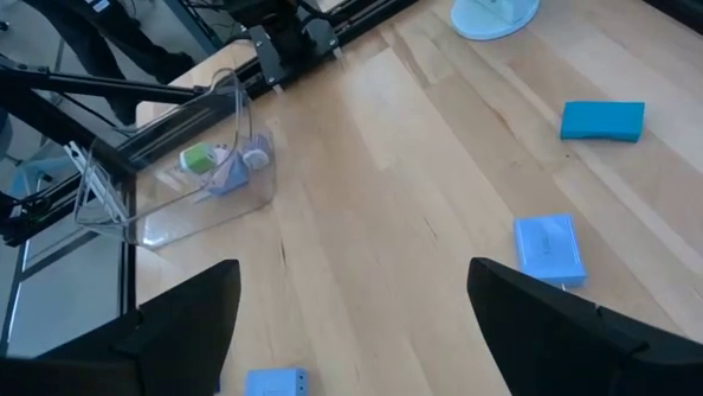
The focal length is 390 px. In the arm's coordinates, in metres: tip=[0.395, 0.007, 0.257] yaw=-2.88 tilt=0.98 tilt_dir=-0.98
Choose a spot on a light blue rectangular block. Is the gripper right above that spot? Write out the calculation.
Light blue rectangular block: pixel (546, 237)
Going straight down, the gripper lands at: (474, 385)
Gap right in the image: about 0.082 m
Gap up in the image: about 0.108 m
Image right, in the arm's axes = (cos(yaw), sin(yaw)) = (cos(-2.88), sin(-2.88)) = (-0.966, -0.259)
Image up, in the arm's axes = (-sin(yaw), cos(yaw)) = (0.259, -0.966)
Move = gap right * image right + gap up * image up = 0.082 * (-0.966, -0.259) + 0.108 * (0.259, -0.966) = (-0.051, -0.126) m
Goal = tip + move = (0.395, 0.007) + (-0.051, -0.126) = (0.344, -0.119) m
Distance to move = sqrt((-0.051)^2 + (-0.126)^2) = 0.136 m
Lined up (within 0.02 m)? 0.136 >= 0.02, so no
